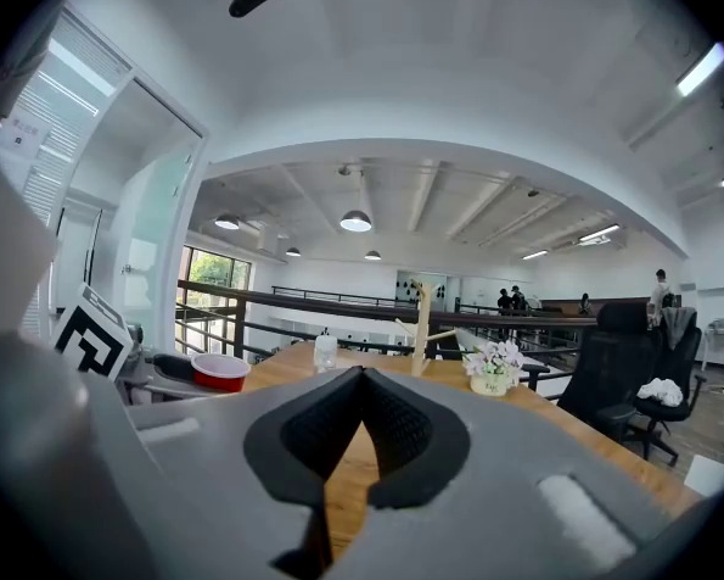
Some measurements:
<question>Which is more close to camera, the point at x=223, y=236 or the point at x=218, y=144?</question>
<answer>the point at x=218, y=144</answer>
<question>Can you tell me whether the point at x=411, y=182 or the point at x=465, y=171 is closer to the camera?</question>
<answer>the point at x=465, y=171</answer>
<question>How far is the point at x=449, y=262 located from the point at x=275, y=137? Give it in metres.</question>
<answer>6.94 m</answer>
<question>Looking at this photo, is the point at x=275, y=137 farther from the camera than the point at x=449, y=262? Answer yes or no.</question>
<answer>no</answer>
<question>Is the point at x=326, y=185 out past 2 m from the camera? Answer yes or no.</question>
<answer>yes</answer>
